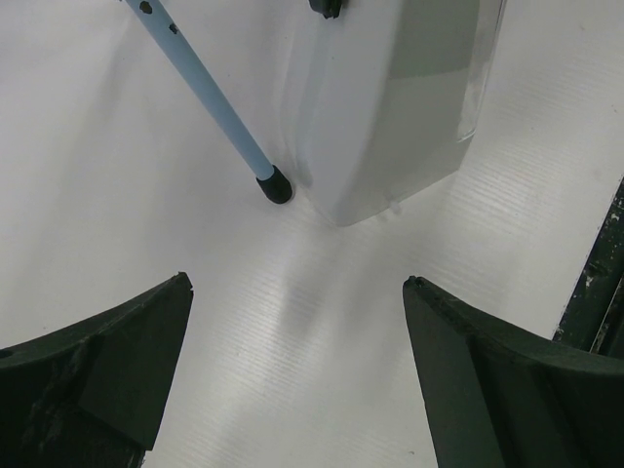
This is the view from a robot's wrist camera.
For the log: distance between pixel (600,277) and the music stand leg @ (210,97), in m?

0.289 m.

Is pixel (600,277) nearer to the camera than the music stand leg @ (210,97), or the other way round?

The music stand leg @ (210,97).

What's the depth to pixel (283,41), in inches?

11.8 in.

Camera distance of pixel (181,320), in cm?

13.9 cm.

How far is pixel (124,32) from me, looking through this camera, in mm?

312 mm.

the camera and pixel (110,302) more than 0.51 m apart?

No.

